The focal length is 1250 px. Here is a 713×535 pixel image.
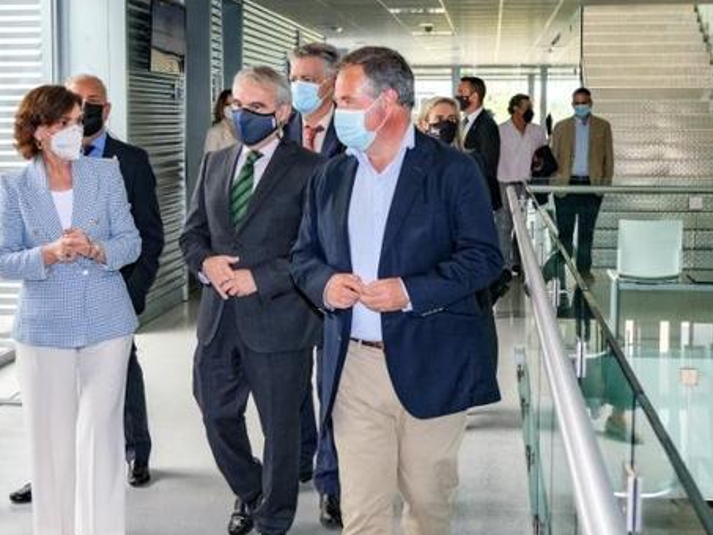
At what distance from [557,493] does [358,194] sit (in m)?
1.10

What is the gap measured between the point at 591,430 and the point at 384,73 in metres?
1.93

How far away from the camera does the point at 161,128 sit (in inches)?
432

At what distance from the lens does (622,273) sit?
34.4 feet

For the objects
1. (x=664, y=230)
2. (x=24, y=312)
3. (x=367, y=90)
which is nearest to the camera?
(x=367, y=90)

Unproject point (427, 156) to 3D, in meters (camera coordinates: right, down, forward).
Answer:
(0.20, -0.32, 3.59)

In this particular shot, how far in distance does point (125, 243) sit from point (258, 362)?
0.63 meters

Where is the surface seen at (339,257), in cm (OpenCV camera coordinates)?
(-5, -3, 361)

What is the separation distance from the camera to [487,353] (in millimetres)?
3621

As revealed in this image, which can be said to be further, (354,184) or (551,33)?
(551,33)

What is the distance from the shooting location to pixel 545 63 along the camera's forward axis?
33.2 m

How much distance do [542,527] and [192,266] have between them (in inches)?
59.3

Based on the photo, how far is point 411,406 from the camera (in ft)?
11.4

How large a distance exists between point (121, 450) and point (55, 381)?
13.1 inches

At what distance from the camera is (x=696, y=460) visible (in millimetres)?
11378

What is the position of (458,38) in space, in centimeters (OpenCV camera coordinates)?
(185, -413, 2245)

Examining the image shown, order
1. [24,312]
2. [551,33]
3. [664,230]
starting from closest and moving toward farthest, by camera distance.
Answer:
1. [24,312]
2. [664,230]
3. [551,33]

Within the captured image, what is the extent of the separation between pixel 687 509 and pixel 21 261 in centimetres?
298

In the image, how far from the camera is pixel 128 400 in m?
5.51

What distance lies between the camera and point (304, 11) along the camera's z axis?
54.6 feet

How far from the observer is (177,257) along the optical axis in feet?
36.5

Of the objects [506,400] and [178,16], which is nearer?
[506,400]

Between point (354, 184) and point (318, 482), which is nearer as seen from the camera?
point (354, 184)
